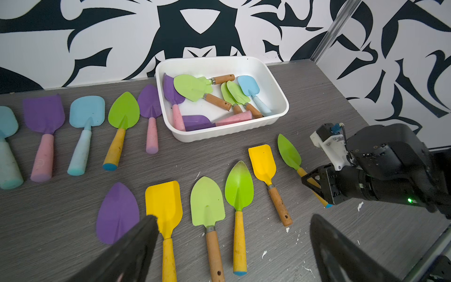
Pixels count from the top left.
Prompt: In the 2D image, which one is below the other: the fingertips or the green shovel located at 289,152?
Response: The fingertips.

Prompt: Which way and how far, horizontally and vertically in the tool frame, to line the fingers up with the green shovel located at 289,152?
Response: Right 171 mm; down 158 mm.

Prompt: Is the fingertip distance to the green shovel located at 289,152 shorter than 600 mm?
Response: Yes.

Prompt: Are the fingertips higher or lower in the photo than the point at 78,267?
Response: Higher.

